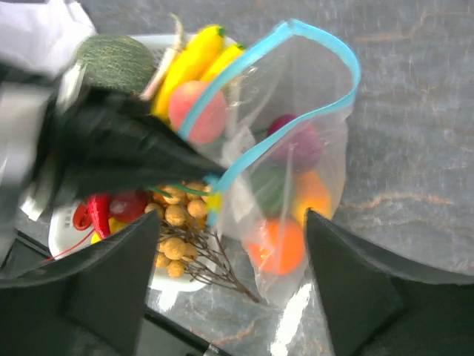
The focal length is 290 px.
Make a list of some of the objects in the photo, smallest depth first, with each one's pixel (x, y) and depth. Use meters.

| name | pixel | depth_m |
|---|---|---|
| yellow banana | [207, 45] | 0.341 |
| yellow banana | [229, 54] | 0.342 |
| brown berry branch | [224, 276] | 0.348 |
| peach | [209, 126] | 0.351 |
| orange fruit | [201, 222] | 0.358 |
| dark green melon | [118, 62] | 0.361 |
| white basket | [62, 236] | 0.430 |
| white cloth | [42, 38] | 0.584 |

